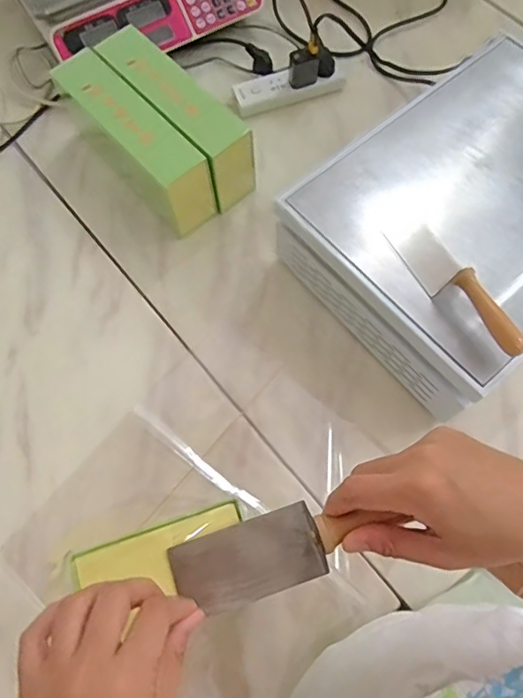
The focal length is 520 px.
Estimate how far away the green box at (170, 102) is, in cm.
74.4
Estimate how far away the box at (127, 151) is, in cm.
73.5
